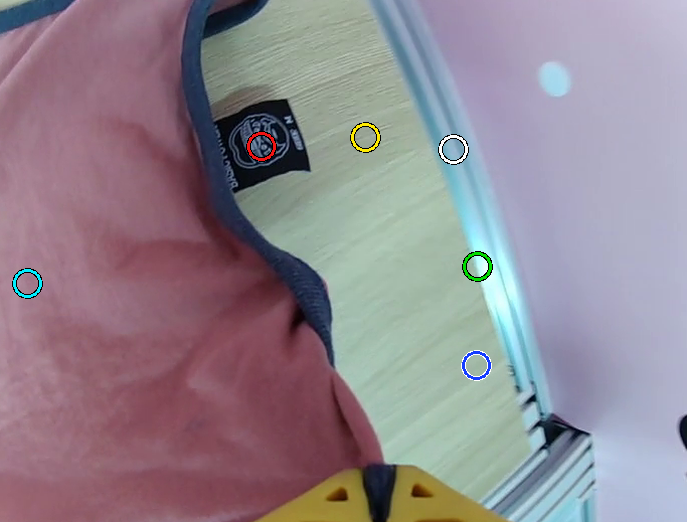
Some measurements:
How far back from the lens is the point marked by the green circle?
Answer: That's 25.0 centimetres.
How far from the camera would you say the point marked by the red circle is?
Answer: The camera is 19.1 centimetres from the point marked by the red circle.
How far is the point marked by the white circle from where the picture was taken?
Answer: It's about 25.2 centimetres away.
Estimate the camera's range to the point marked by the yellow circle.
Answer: Its depth is about 21.4 centimetres.
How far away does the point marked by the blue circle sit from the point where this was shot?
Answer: 25.0 centimetres from the camera.
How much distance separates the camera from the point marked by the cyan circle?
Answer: I'd estimate 15.0 centimetres.
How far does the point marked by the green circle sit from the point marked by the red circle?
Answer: It comes to 14.5 centimetres.
